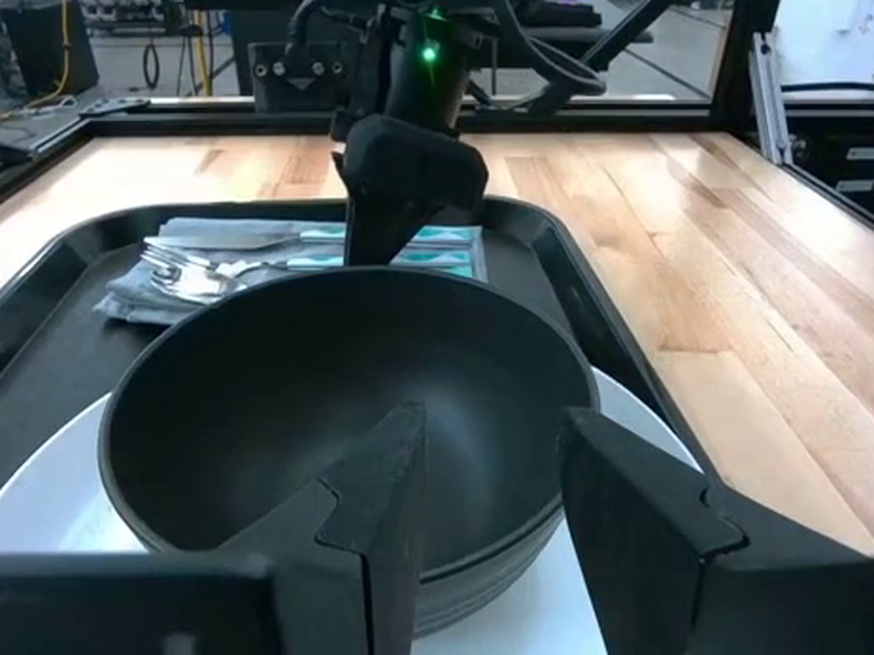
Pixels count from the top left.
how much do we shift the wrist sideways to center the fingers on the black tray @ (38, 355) About 24.2 cm left.
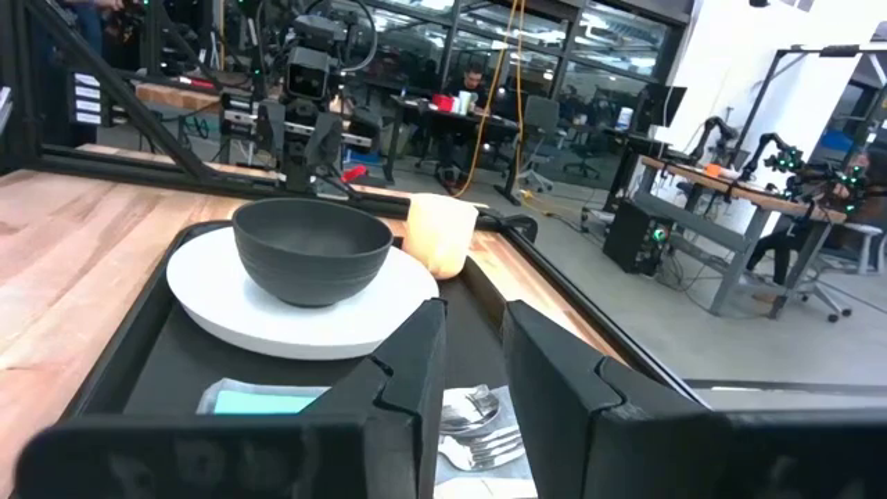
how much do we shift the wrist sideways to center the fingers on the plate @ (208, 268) About 23.8 cm left.
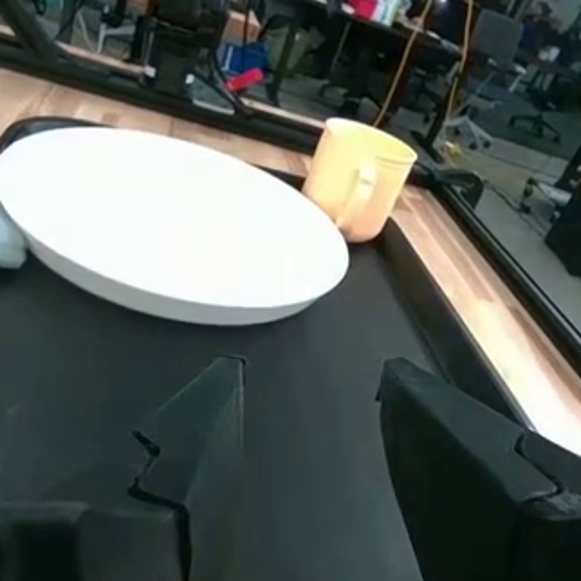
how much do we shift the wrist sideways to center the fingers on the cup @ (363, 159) About 6.8 cm right.
